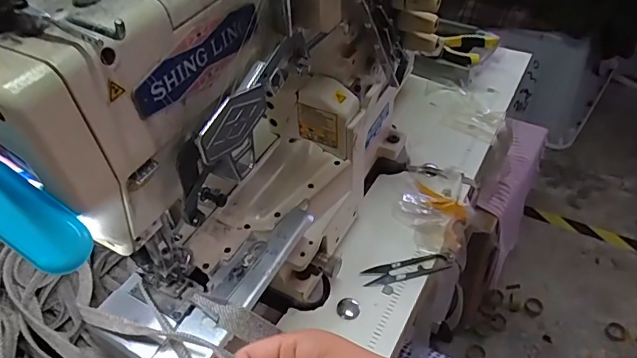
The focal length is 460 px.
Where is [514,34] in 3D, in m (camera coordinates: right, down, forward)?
(0.603, -0.445, 1.427)

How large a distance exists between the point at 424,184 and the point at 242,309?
31.8 cm

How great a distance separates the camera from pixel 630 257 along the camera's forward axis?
136.0 centimetres

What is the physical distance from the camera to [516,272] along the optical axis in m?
1.324

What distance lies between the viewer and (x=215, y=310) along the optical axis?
34.4 centimetres

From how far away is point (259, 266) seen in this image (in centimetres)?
37.4

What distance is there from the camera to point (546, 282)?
1299 millimetres

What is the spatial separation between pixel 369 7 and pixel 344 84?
7.7 cm

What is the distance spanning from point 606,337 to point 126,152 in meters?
1.322

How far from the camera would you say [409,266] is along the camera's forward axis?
0.502 meters

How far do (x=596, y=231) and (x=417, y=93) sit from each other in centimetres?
103.7

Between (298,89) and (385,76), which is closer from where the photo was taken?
(298,89)

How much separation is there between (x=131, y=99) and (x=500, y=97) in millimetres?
613

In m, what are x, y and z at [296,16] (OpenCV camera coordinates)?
(-0.015, -0.113, 0.322)

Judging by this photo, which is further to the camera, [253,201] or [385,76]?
[385,76]

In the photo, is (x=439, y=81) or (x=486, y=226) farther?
(x=486, y=226)

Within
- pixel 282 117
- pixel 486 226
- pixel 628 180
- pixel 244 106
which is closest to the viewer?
pixel 244 106

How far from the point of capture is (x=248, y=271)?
37.1cm

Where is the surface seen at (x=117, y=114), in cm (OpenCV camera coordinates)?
(-9.6, -3.1, 22.3)

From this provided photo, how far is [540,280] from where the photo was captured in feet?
4.271

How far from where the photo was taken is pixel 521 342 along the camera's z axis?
1.182 m

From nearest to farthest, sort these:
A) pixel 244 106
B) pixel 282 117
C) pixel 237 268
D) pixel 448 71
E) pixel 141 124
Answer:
1. pixel 141 124
2. pixel 244 106
3. pixel 237 268
4. pixel 282 117
5. pixel 448 71

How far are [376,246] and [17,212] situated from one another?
374 millimetres
